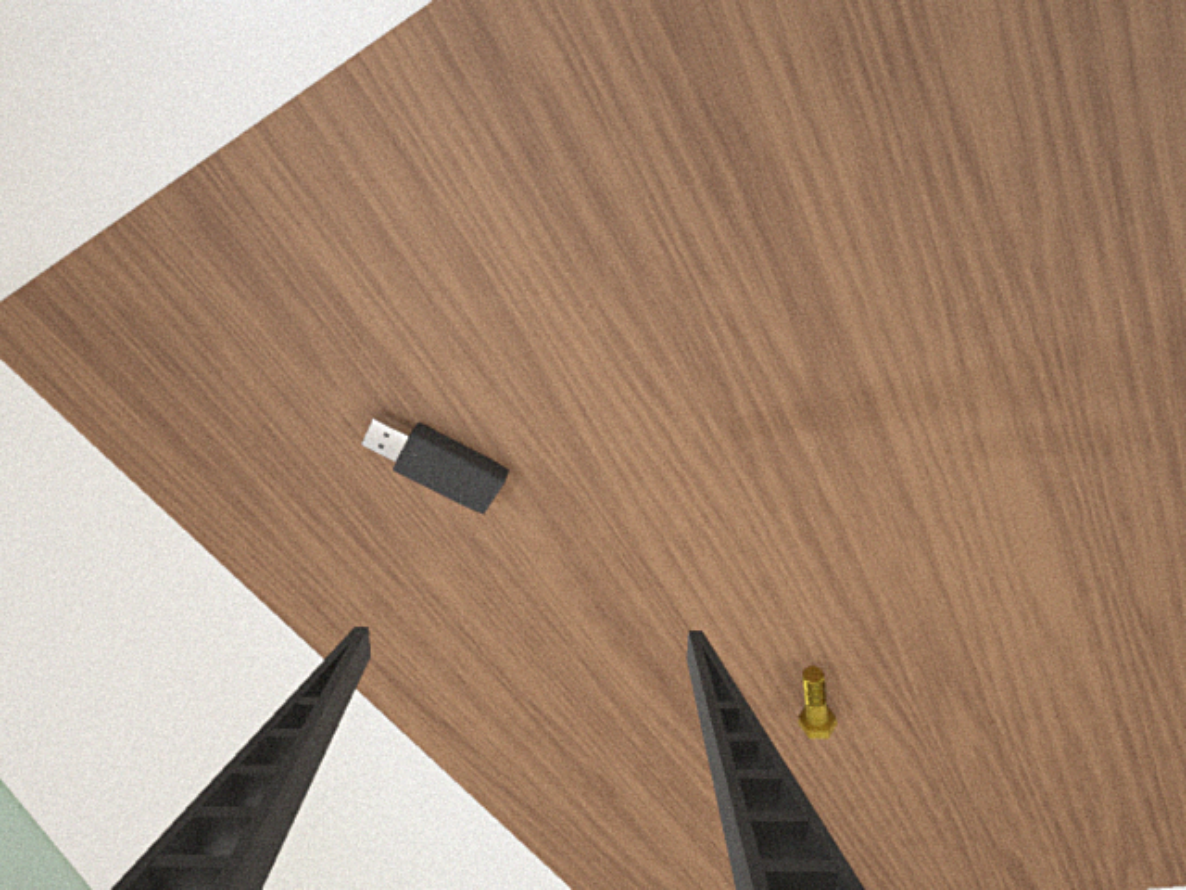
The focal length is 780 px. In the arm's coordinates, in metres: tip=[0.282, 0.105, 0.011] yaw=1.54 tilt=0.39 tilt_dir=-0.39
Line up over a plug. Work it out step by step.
Plug: pixel (438, 462)
Spot straight below the gripper: (597, 382)
Gap right in the picture ≈ -0.048 m
Gap up in the picture ≈ -0.029 m
Picture right, in the arm's axes = (cos(yaw), sin(yaw)) = (cos(1.54), sin(1.54)) = (0.031, 1.000)
Picture up, in the arm's axes = (-sin(yaw), cos(yaw)) = (-1.000, 0.031)
Move = gap right * picture right + gap up * picture up = -0.048 * (0.031, 1.000) + (-0.029) * (-1.000, 0.031) = (0.028, -0.049) m
New position = tip + move = (0.282, 0.105) + (0.028, -0.049) = (0.310, 0.056) m
Length of the move = sqrt(0.028^2 + (-0.049)^2) = 0.056 m
Lined up before moving (within 0.02 m)? 0.056 >= 0.02, so no
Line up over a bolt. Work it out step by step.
Bolt: pixel (816, 707)
Spot straight below the gripper: (597, 382)
Gap right in the picture ≈ 0.086 m
Gap up in the picture ≈ -0.124 m
Picture right, in the arm's axes = (cos(yaw), sin(yaw)) = (cos(1.54), sin(1.54)) = (0.031, 1.000)
Picture up, in the arm's axes = (-sin(yaw), cos(yaw)) = (-1.000, 0.031)
Move = gap right * picture right + gap up * picture up = 0.086 * (0.031, 1.000) + (-0.124) * (-1.000, 0.031) = (0.127, 0.082) m
New position = tip + move = (0.282, 0.105) + (0.127, 0.082) = (0.409, 0.187) m
Length of the move = sqrt(0.127^2 + 0.082^2) = 0.151 m
Lined up before moving (within 0.02 m)? 0.151 >= 0.02, so no
